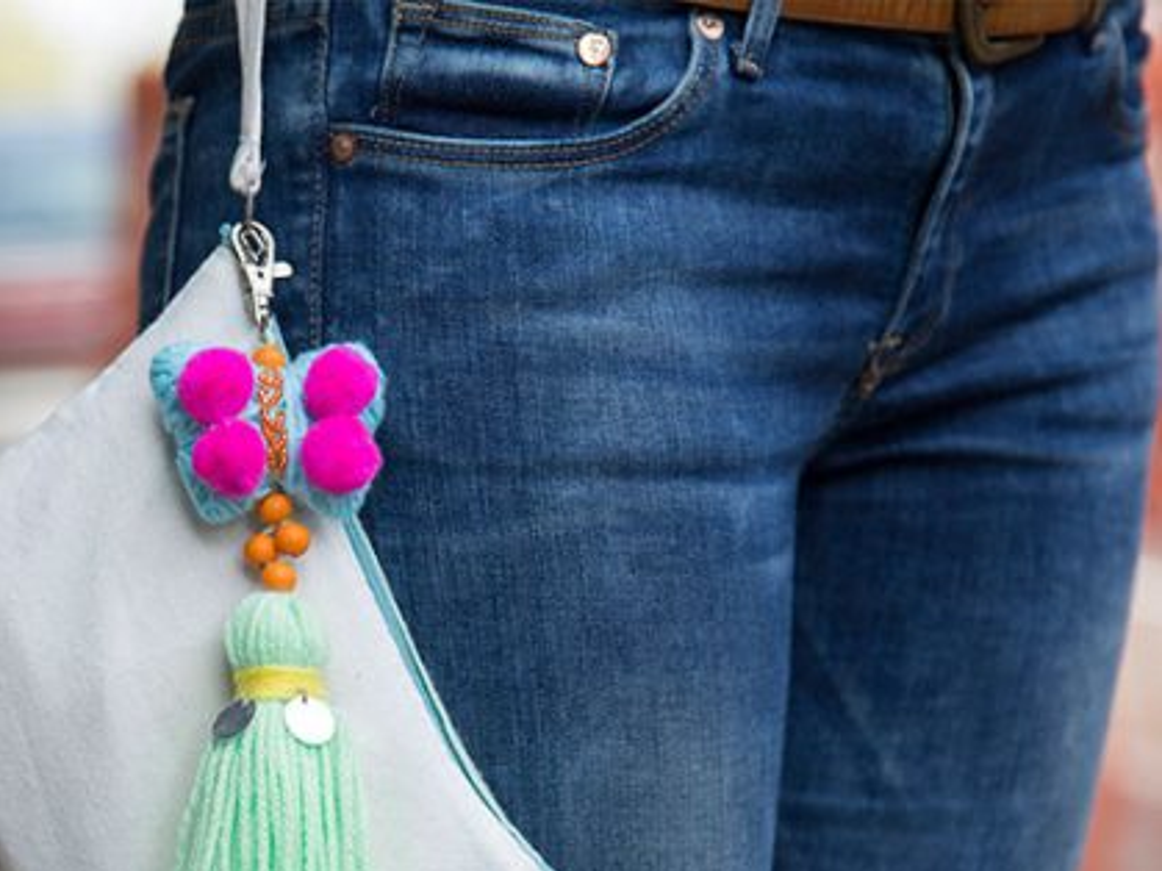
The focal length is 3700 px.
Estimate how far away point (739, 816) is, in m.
1.084
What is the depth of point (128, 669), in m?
1.040
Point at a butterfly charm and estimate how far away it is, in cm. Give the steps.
Pixel: (270, 425)
Endpoints: (162, 414), (373, 436)
Size in pixels = √((373 - 162)² + (436 - 414)²) = 212 px
Physical size ≈ 5.9 cm
Distance = focal length × physical size / size in pixels = 3700 × 5.9 / 212 = 103.0 cm
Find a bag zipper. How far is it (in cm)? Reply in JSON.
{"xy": [461, 750], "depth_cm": 104.5}
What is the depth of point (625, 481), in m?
1.049
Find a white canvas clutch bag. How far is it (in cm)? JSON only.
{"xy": [117, 747], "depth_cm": 104.1}
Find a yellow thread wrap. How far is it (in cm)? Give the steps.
Pixel: (278, 683)
Endpoints: (234, 683), (323, 683)
Size in pixels = 323 - 234 = 89 px
Physical size ≈ 2.5 cm
Distance = focal length × physical size / size in pixels = 3700 × 2.5 / 89 = 103.9 cm
